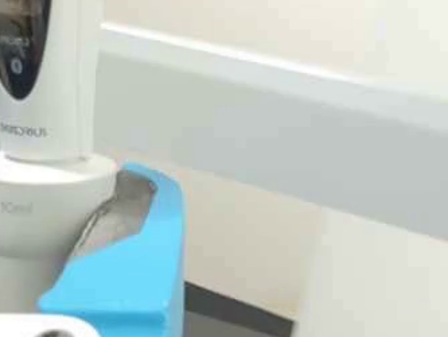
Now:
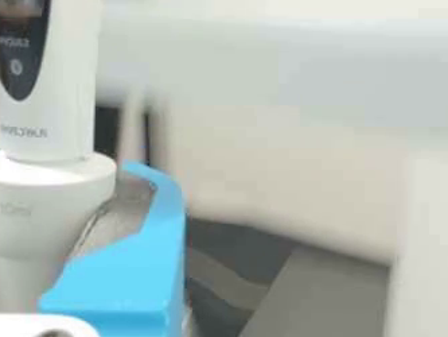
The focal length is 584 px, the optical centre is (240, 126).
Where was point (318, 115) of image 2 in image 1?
[292, 179]
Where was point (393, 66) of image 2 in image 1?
[378, 139]
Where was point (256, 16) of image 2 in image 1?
[233, 66]
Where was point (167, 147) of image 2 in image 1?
hidden
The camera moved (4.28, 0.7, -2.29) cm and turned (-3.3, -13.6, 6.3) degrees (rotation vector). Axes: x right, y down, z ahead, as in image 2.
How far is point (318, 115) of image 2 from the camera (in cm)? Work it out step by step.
In image 1: (292, 179)
Lens distortion: small
With the camera's turn undone = (292, 179) rotated by (3.3, 13.6, -6.3) degrees = (441, 133)
Parallax in x = 441 - 318 = 123 px
Pixels from centre = 441 - 240 = 201 px
Depth = (focal length * move right - pixels from centre * move ahead) / parallax = (584 * 4.28 - 201 * (-2.29)) / 123 = (2499.52 - (-460.29)) / 123 = 2959.81 / 123 = 24.1 cm
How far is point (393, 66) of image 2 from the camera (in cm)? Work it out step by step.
In image 1: (378, 139)
Lens distortion: small
With the camera's turn undone = (378, 139) rotated by (3.3, 13.6, -6.3) degrees = (535, 80)
Parallax in x = 535 - 393 = 142 px
Pixels from centre = 535 - 240 = 295 px
Depth = (focal length * move right - pixels from centre * move ahead) / parallax = (584 * 4.28 - 295 * (-2.29)) / 142 = (2499.52 - (-675.55)) / 142 = 3175.07 / 142 = 22.4 cm
